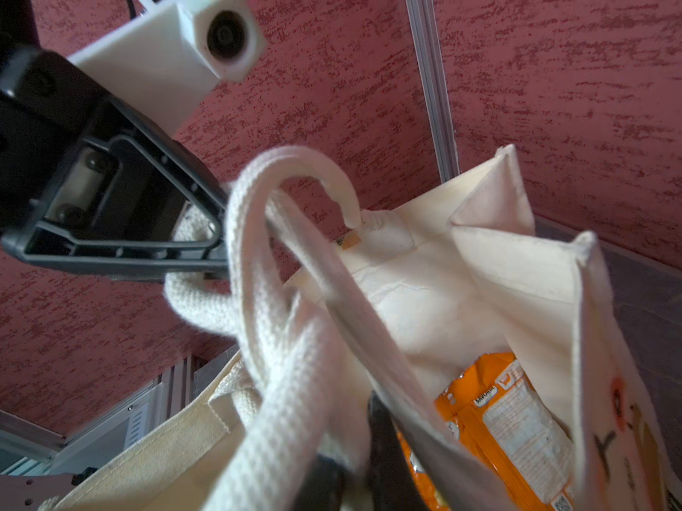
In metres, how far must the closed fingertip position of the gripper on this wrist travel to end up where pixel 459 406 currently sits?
0.189

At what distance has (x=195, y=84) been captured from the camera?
14.8 cm

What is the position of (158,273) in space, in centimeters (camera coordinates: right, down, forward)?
(-6.6, 0.6, 10.8)

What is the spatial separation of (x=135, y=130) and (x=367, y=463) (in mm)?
131

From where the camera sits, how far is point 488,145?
22.30 inches

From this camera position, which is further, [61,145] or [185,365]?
[185,365]

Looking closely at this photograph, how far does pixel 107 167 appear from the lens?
0.367 feet

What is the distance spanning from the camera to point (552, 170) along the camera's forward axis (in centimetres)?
47.0

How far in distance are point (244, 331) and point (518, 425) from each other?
0.809 feet

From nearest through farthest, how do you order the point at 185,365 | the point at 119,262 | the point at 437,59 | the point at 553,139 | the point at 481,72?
the point at 119,262, the point at 553,139, the point at 481,72, the point at 437,59, the point at 185,365

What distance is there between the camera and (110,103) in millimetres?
111

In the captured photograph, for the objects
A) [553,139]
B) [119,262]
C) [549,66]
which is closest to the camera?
[119,262]

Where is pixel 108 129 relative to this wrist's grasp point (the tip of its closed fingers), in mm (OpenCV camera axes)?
(-91, -93, 16)

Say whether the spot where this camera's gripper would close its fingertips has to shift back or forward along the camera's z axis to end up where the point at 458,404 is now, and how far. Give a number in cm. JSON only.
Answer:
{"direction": "forward", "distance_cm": 14.7}

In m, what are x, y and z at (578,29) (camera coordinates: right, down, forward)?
(0.292, -0.260, 0.335)

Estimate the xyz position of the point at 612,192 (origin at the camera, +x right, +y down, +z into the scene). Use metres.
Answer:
(0.399, -0.087, 0.404)

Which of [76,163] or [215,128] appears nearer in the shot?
[76,163]

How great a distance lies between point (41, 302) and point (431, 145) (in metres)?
0.798

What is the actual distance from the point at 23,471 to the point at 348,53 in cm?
98.5

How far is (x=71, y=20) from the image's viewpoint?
37.2 cm

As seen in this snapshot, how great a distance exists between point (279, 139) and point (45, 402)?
64.5cm

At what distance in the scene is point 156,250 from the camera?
0.107 m

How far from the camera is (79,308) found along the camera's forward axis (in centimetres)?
52.6

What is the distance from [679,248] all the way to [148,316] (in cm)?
86.5

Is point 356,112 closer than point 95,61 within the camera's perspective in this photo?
No

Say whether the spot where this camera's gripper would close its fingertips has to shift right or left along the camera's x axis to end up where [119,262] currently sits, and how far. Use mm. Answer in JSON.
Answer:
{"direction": "left", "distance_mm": 81}

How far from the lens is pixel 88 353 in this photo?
0.566m
